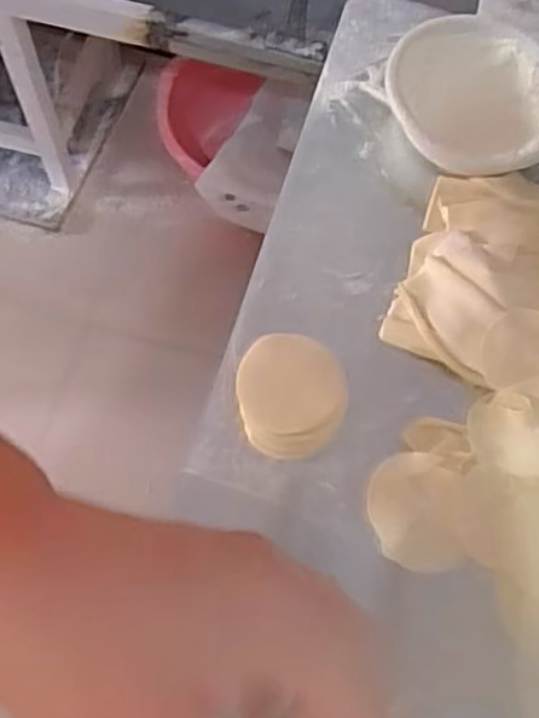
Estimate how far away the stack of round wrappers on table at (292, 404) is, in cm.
63.9
